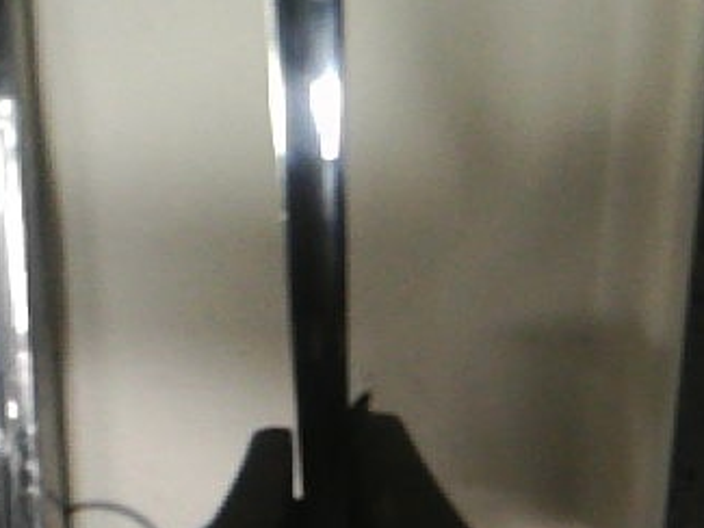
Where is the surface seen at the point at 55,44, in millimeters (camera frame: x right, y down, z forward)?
(-39, -29, 138)

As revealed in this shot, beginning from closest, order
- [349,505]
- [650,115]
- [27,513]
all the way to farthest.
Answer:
1. [349,505]
2. [650,115]
3. [27,513]

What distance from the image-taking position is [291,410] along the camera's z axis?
146 millimetres

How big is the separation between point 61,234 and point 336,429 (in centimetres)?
6.0

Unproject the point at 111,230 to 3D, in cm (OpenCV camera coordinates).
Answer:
(-3.3, -0.5, 14.3)

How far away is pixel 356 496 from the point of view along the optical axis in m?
0.097

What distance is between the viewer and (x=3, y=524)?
157 mm

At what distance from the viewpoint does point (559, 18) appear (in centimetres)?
12.7

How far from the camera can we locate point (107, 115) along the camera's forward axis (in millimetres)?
139

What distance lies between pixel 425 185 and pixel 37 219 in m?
0.053

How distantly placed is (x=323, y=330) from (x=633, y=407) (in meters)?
0.057

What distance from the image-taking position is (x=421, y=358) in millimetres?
141

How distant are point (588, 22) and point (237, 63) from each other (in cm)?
4.3

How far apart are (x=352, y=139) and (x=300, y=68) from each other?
47 mm

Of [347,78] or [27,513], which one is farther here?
[27,513]

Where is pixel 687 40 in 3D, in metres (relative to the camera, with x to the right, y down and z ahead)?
(0.039, -0.026, 0.126)

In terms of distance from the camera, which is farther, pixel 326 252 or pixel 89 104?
pixel 89 104

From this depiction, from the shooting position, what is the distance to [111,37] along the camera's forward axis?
136mm

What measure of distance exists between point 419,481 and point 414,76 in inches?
2.10

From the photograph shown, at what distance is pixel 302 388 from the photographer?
10.2 cm

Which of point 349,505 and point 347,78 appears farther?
point 347,78

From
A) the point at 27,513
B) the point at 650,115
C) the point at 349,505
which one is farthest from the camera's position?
the point at 27,513

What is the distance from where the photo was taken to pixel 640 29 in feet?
0.414
